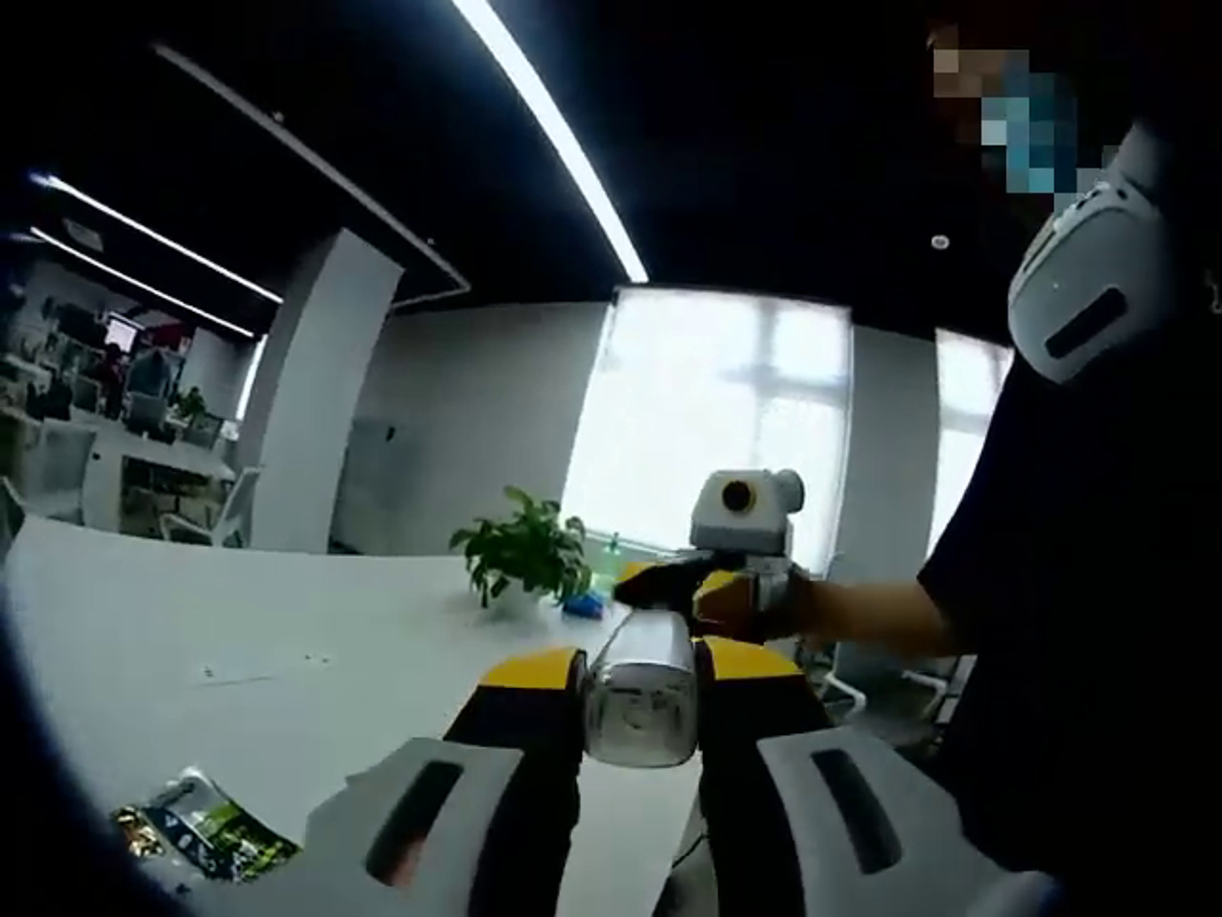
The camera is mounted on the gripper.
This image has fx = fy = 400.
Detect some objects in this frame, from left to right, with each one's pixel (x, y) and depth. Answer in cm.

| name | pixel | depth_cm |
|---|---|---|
| green potted plant | [527, 554] | 100.0 |
| blue object | [589, 606] | 121.4 |
| white office chair | [856, 669] | 136.4 |

